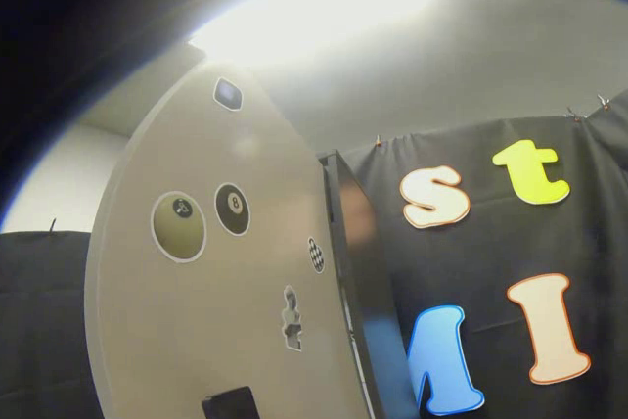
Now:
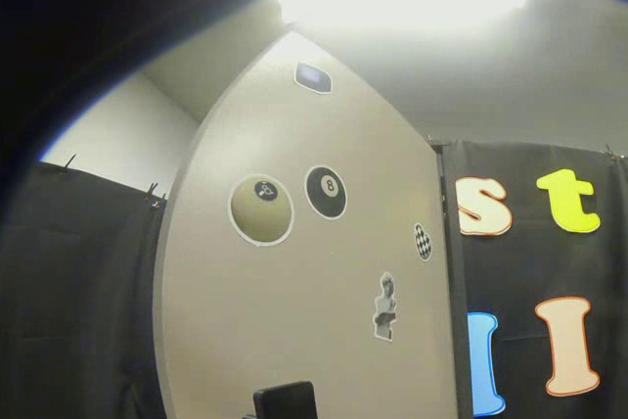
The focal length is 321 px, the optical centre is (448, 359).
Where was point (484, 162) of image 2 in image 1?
[434, 151]
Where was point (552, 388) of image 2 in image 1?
[536, 376]
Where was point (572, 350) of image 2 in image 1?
[554, 333]
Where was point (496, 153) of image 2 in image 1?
[445, 139]
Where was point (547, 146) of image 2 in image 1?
[500, 121]
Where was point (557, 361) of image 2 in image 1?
[538, 347]
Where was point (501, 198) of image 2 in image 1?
[455, 183]
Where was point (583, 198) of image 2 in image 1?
[547, 166]
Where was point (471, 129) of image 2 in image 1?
[420, 120]
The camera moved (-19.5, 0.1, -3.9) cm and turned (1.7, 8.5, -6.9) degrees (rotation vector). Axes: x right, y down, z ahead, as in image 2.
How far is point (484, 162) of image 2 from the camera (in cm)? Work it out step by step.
Same point in image 1: (434, 151)
Lens distortion: too large to triangulate
Estimated depth ~ 87.8 cm
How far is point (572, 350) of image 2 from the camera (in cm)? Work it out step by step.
Same point in image 1: (554, 333)
Lens distortion: too large to triangulate
Estimated depth ~ 87.3 cm
